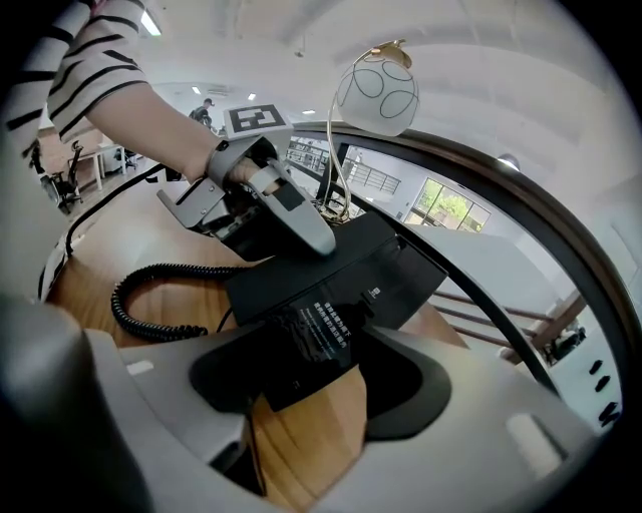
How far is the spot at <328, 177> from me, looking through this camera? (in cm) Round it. 59 cm
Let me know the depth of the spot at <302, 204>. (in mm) 134 mm
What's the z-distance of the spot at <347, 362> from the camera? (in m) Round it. 0.12 m
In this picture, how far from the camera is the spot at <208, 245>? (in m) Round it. 0.24 m
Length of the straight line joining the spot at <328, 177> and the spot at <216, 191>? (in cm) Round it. 55 cm
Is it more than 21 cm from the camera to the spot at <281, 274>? Nope
